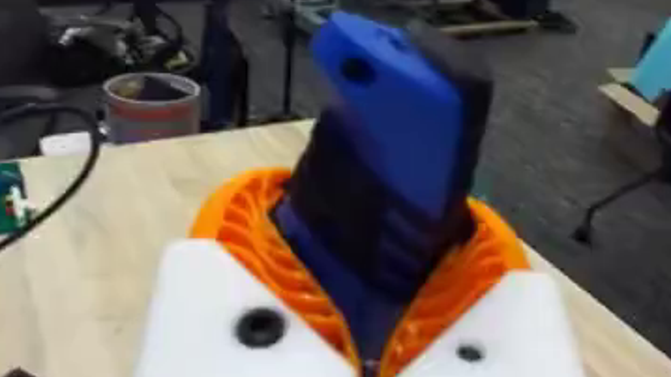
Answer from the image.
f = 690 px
Input: Compared with the spot at (448,117), is the spot at (0,179) closer to the camera? Answer yes or no.
Output: No.
Input: Estimate depth: the spot at (658,271). Give it in metres. Number only.
Output: 2.40
Input: The spot at (668,120) and the spot at (493,117): distance? Give it in metres. Number only.
Output: 1.47
Input: Ranking the spot at (227,45) and the spot at (668,120) by distance from the camera, which comes out farther?
Output: spot at (227,45)
Input: Which one is closer to the lens, the spot at (493,117) or the spot at (272,17), in this image?
Output: spot at (493,117)
